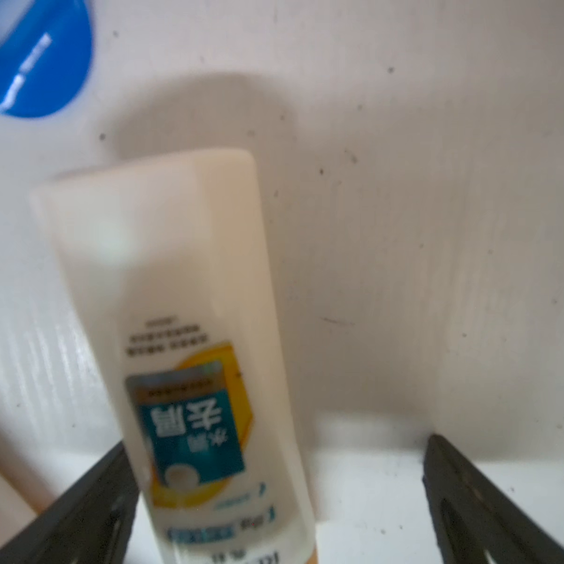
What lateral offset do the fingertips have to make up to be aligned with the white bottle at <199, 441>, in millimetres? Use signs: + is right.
-17
